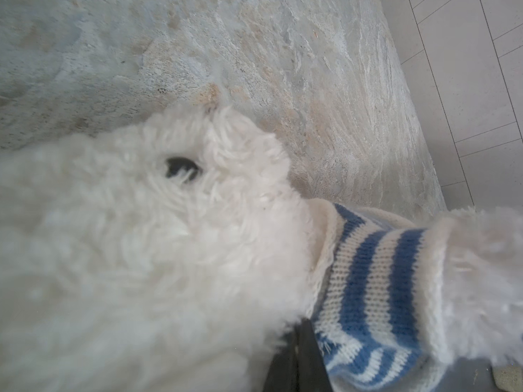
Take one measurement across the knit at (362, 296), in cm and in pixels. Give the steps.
Physical size ≈ 3.6 cm
Opposite edges: (323, 298), (415, 295)
Size in the image = √((415 - 323)² + (298 - 295)²) = 92 px
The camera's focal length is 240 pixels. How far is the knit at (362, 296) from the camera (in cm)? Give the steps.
Depth = focal length × physical size / size in the image = 240 × 3.6 / 92 = 9.4 cm
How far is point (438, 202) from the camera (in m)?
0.582
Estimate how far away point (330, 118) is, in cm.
33.9
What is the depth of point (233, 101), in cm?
23.3
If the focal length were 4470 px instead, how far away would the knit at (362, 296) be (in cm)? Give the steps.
Depth = focal length × physical size / size in the image = 4470 × 3.6 / 92 = 174.9 cm
